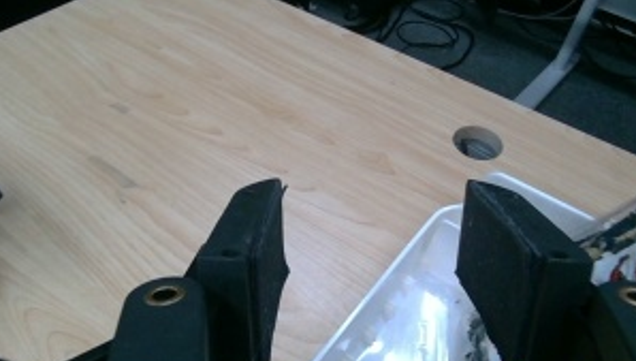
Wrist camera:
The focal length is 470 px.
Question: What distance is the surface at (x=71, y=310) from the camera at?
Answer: 339 millimetres.

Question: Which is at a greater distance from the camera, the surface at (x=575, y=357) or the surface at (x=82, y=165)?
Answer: The surface at (x=82, y=165).

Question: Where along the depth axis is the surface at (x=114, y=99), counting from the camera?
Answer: 500 millimetres.

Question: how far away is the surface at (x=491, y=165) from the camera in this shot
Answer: 442 millimetres.

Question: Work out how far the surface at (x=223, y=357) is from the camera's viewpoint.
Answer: 78 millimetres.

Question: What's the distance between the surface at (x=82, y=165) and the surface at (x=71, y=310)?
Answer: 151 millimetres.

